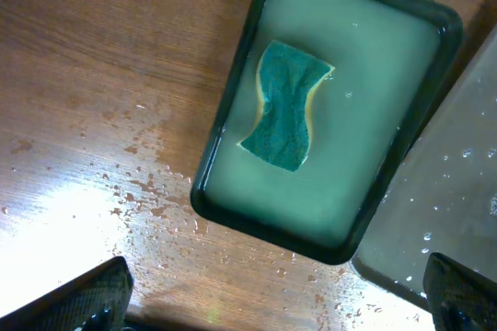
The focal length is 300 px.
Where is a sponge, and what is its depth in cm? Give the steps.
Pixel: (292, 73)
Edges: (267, 161), (300, 51)
Span in the image = sqrt((300 - 267)^2 + (161 - 51)^2) = 115 px
Actual span ≈ 11.2 cm
Depth = focal length * actual span / span in the image = 300 * 11.2 / 115 = 29.2 cm
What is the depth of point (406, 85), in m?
0.31
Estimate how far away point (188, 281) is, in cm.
38.5
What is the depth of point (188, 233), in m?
0.37
